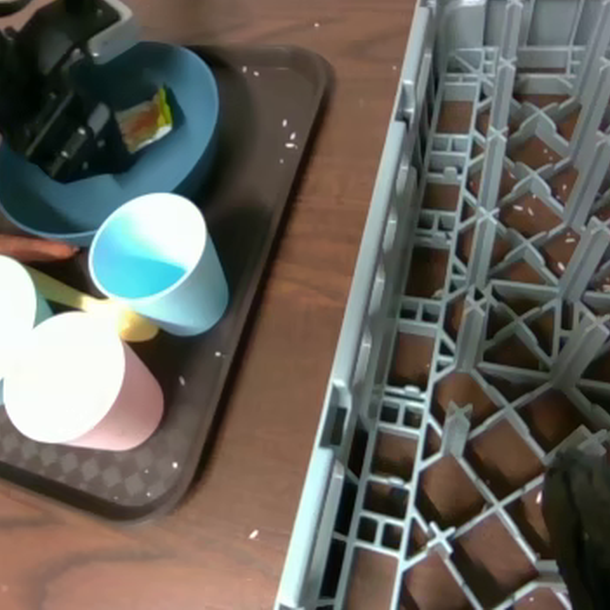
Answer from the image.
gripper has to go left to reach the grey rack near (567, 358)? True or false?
False
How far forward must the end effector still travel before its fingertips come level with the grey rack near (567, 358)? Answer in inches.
7.1 inches
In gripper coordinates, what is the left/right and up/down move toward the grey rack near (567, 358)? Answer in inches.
6.3 inches right, 3.2 inches down
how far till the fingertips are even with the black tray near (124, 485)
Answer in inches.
8.3 inches
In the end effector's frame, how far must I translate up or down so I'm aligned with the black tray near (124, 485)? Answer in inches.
7.7 inches down
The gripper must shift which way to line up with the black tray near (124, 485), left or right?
Left
